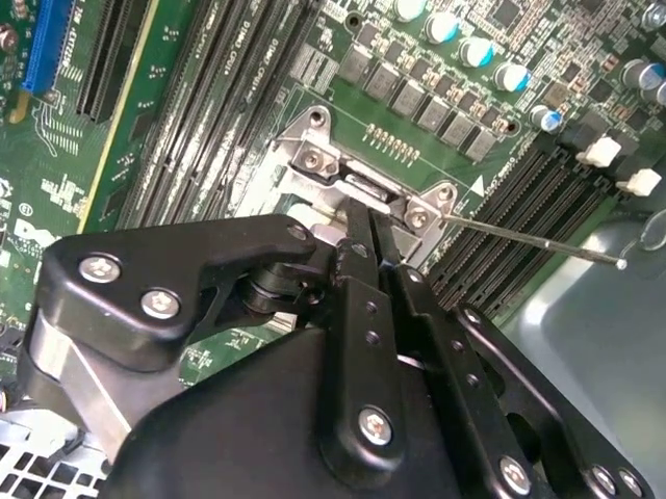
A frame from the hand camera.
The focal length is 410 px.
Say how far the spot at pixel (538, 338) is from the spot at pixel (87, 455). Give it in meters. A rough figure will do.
Approximately 0.27 m.
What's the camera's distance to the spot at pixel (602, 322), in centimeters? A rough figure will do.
Approximately 15 cm.
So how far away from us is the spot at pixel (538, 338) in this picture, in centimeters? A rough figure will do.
Approximately 17 cm.
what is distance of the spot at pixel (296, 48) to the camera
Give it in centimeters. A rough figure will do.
Approximately 13 cm.
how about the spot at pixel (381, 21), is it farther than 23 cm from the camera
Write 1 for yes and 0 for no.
0
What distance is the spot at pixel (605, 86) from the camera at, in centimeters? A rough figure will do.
Approximately 14 cm.
